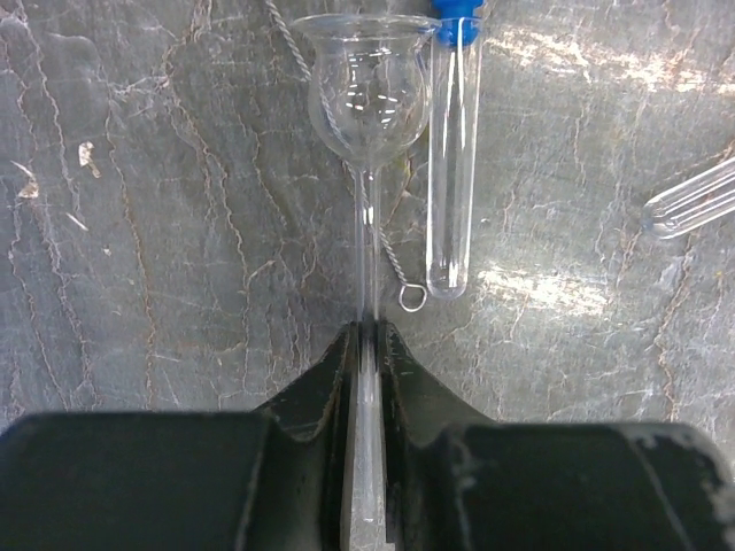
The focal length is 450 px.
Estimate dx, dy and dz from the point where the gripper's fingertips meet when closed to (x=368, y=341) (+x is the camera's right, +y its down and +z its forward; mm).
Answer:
(0, 3, 2)

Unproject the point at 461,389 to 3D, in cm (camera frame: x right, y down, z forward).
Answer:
(3.0, 3.9, 15.6)

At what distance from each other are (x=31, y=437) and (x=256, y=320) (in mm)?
122

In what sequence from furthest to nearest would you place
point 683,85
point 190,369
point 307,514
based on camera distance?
1. point 190,369
2. point 683,85
3. point 307,514

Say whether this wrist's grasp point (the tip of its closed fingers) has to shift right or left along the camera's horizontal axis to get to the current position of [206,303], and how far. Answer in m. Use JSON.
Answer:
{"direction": "left", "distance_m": 0.056}

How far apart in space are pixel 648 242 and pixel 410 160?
7.5cm

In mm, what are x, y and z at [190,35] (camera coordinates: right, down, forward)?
(-52, -68, 126)

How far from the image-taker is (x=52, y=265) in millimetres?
156

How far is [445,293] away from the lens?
14.5 centimetres

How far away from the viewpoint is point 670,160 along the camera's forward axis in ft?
0.409

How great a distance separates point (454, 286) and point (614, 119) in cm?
6.5

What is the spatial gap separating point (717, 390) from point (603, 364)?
3.9 cm

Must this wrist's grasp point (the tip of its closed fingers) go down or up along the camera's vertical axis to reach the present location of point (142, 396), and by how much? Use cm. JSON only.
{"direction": "down", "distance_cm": 2.7}

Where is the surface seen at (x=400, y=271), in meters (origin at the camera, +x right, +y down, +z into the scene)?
(0.008, -0.002, 0.144)

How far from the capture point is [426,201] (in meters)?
0.136

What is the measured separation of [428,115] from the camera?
0.404ft

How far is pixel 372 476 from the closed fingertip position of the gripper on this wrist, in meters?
0.060

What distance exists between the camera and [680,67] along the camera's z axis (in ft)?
0.383

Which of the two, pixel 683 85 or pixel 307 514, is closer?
pixel 307 514

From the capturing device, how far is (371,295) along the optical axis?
148mm

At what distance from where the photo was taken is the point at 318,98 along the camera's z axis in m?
0.117

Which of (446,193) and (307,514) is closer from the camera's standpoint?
(307,514)

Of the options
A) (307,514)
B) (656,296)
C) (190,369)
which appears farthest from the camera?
(190,369)

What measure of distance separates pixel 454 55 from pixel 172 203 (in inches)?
3.79

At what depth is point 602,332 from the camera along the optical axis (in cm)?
14.4

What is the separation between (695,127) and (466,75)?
0.210 feet

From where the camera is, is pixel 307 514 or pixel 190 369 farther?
pixel 190 369
